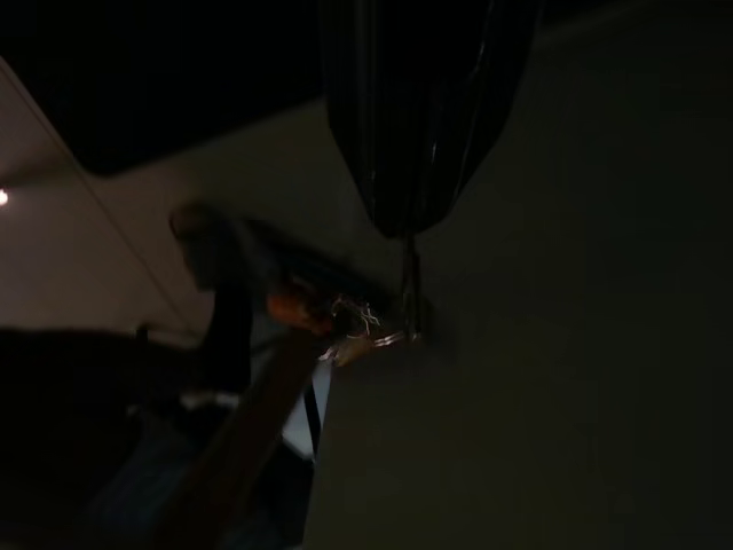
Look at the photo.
Q: Quick one: depth of pixel <172, 194>? (Unit: m) Number only.
A: 0.876
Q: Quick one: depth of pixel <375, 59>? (Unit: m) Number only.
A: 0.064
Q: Quick one: depth of pixel <227, 193>? (Unit: m) Number only.
A: 0.872
Q: Quick one: depth of pixel <109, 211>? (Unit: m) Number only.
A: 0.901
Q: Quick one: depth of pixel <34, 186>? (Unit: m) Number only.
A: 0.869
Q: Quick one: depth of pixel <228, 240>? (Unit: m) Number only.
A: 0.885
Q: distance camera pixel <227, 205>
(Unit: m) Number only.
A: 0.889
